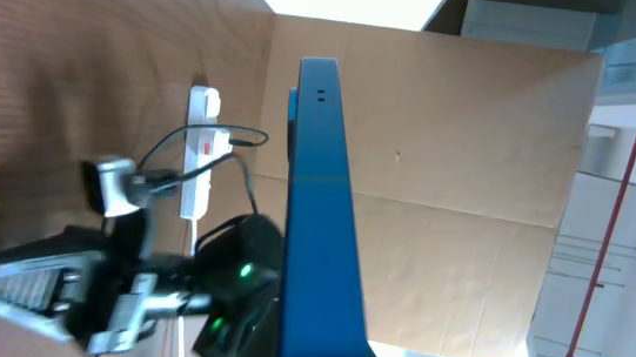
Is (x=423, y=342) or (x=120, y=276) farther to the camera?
(x=423, y=342)

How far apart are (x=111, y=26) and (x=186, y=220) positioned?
1.116 feet

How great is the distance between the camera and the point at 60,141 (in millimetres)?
324

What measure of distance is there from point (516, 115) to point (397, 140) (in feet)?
0.916

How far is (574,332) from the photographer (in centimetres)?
325.2

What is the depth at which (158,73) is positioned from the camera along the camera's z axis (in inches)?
18.27

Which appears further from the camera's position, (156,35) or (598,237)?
(598,237)

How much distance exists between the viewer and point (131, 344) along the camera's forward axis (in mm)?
261

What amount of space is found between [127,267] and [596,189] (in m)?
3.673

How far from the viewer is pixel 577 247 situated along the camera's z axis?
124.22 inches

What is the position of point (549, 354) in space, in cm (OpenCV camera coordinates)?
(202.2, 153.6, 331.2)

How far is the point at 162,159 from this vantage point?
513 mm

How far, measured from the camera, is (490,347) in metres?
1.001

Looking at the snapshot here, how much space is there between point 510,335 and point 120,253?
3.371 feet

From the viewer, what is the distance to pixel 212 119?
590mm

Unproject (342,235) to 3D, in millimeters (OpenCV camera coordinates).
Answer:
(5, 11, 77)

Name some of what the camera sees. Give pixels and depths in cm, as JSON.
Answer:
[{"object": "dark blue slab", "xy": [320, 209], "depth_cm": 8.1}]

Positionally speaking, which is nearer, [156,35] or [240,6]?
[156,35]
